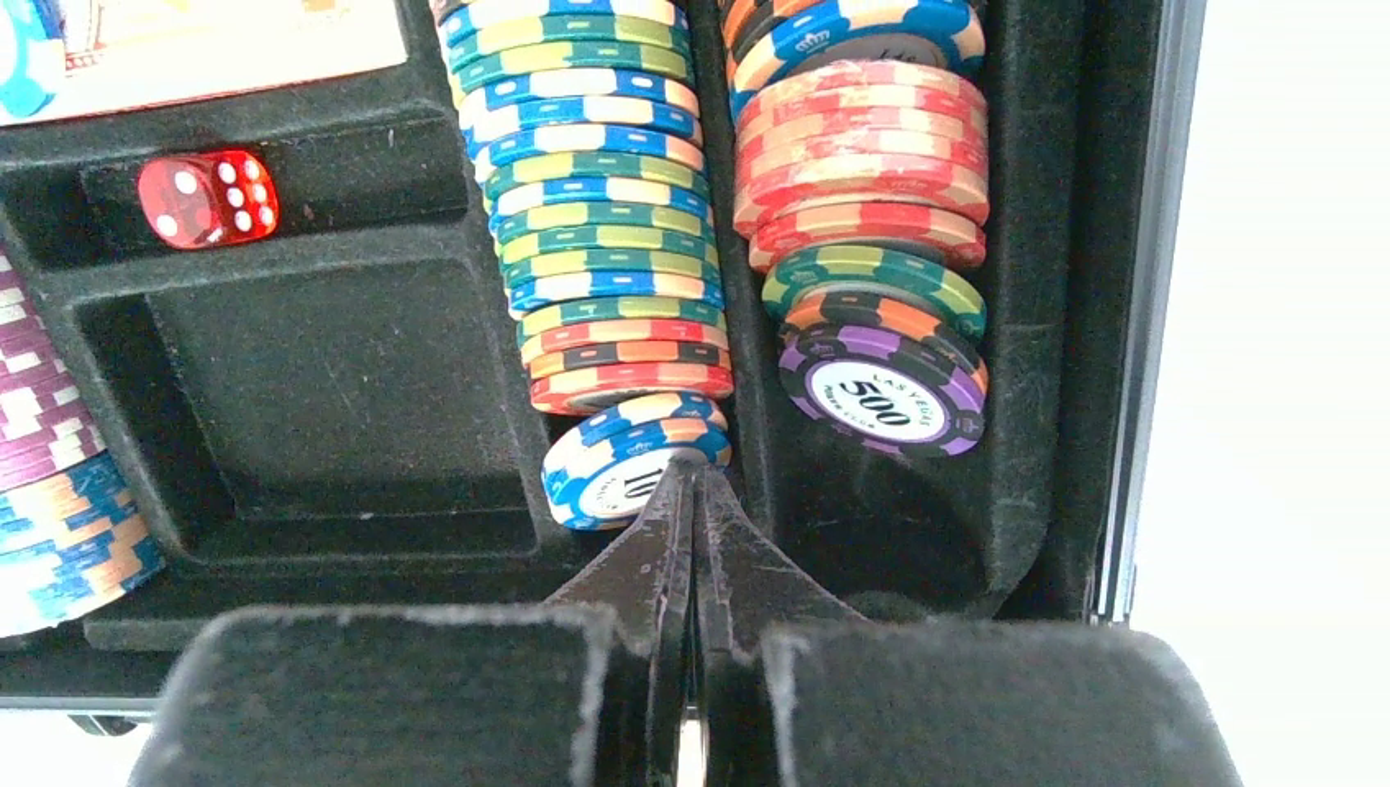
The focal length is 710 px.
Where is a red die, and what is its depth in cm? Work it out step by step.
Position in the image: (210, 204)
Endpoints: (203, 154), (212, 244)
Span in the image = sqrt((212 - 203)**2 + (244 - 154)**2) = 90 px
True span ~ 1.7 cm
Distance = focal length * true span / span in the image = 710 * 1.7 / 90 = 13.4 cm
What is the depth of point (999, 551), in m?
0.13
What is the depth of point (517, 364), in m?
0.14
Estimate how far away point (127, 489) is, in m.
0.17
